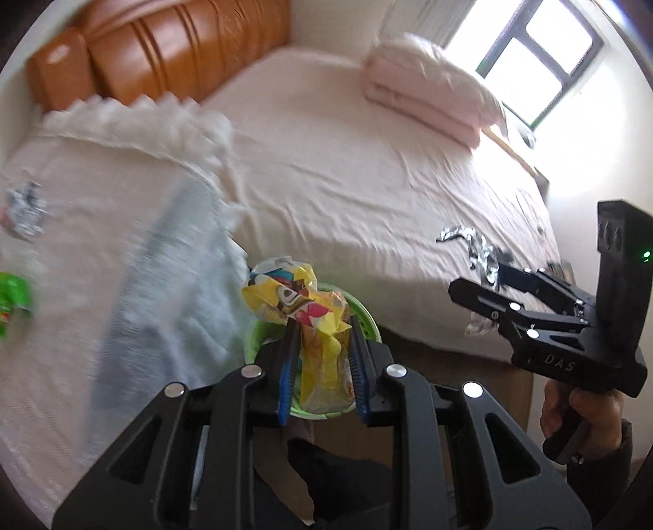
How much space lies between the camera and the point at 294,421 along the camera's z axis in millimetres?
811

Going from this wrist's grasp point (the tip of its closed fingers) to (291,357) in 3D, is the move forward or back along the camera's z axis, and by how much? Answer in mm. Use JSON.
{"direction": "back", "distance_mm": 42}

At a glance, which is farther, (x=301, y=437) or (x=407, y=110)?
(x=407, y=110)

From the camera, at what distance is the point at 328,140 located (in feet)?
2.481

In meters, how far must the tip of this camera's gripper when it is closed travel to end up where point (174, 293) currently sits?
0.162

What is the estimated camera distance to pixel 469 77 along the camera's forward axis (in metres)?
0.742

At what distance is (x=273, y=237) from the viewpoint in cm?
57.5

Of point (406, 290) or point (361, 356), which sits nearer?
point (361, 356)

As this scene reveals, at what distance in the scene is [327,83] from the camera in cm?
94.4

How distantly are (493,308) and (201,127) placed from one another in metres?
0.326

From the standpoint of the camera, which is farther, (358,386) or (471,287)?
(471,287)

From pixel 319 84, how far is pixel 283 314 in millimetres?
1178

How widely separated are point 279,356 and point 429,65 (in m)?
1.187

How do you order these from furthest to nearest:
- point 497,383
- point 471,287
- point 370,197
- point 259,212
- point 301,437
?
point 497,383
point 301,437
point 370,197
point 259,212
point 471,287

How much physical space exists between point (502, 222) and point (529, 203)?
0.526 m

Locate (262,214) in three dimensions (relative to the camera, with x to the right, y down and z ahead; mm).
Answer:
(-141, -123, 580)

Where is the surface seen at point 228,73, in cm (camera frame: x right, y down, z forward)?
(-38.7, -80.1, 76.6)

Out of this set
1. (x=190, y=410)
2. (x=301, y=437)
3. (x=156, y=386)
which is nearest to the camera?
(x=190, y=410)

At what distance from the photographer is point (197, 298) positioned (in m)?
0.266

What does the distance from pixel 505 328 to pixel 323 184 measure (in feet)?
2.026

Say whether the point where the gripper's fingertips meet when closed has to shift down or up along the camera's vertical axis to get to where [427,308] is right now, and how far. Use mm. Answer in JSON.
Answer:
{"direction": "down", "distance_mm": 84}

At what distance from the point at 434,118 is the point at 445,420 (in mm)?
1254

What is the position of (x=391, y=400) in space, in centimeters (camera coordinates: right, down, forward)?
(2.2, 4.2, 6.8)

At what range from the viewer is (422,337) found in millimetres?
747

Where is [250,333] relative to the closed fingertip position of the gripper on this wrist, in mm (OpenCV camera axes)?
(-131, 91, 309)

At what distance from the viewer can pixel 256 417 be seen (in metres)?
0.063

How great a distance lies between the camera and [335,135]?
2.552 ft
